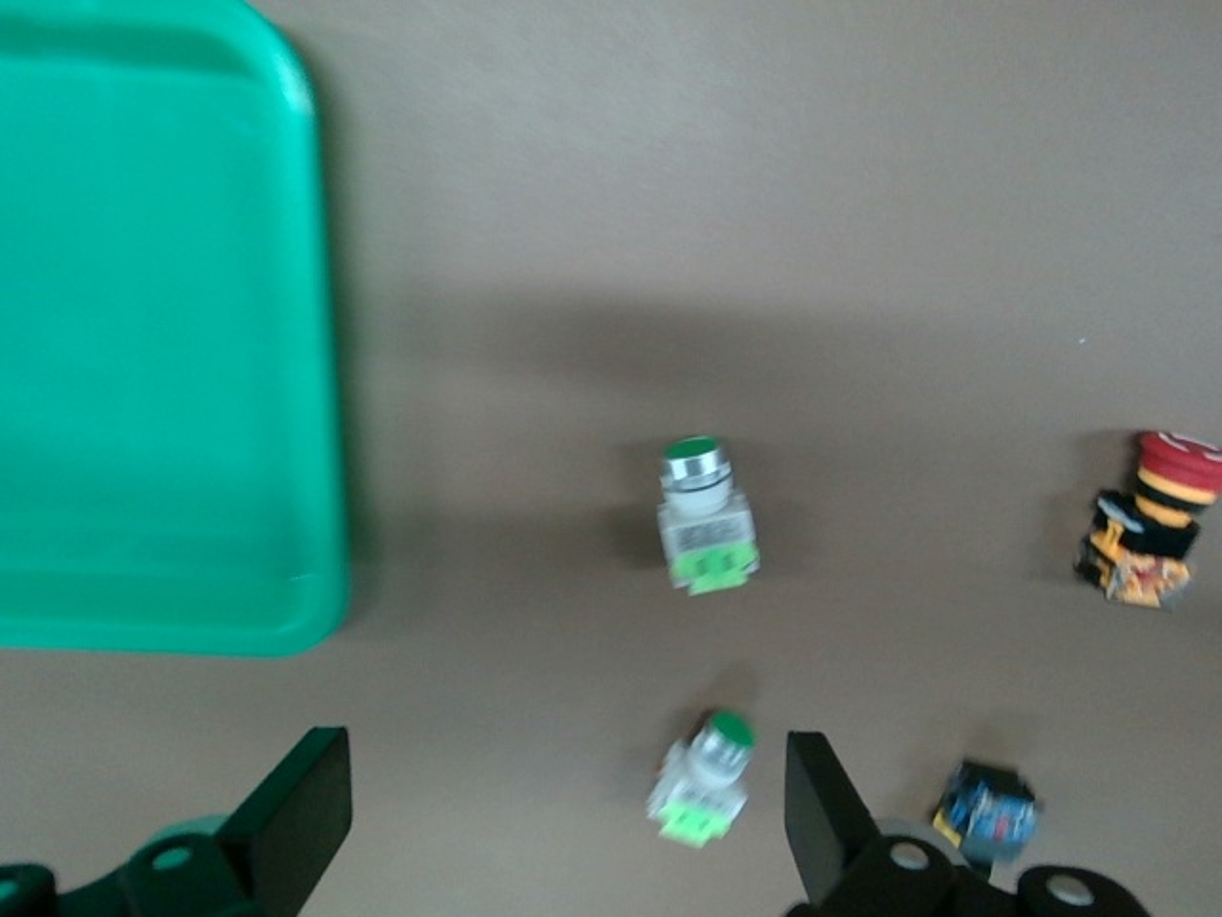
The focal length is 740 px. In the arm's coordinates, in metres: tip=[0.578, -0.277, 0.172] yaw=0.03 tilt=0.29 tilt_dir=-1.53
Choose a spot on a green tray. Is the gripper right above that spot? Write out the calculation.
Green tray: at (153, 323)
Going straight down, the gripper lands at: (590, 456)
Error right in the picture: about -0.185 m
Error up in the picture: about 0.064 m
Picture right, in the arm's axes = (cos(yaw), sin(yaw)) = (cos(0.03), sin(0.03)) = (1.000, 0.030)
Picture up, in the arm's axes = (-sin(yaw), cos(yaw)) = (-0.030, 1.000)
Move = error right * picture right + error up * picture up = -0.185 * (1.000, 0.030) + 0.064 * (-0.030, 1.000) = (-0.187, 0.058) m
New position = tip + move = (0.578, -0.277) + (-0.187, 0.058) = (0.391, -0.219) m
Length of the move = sqrt((-0.187)^2 + 0.058^2) = 0.196 m
Lined up (within 0.02 m)? 0.196 >= 0.02, so no
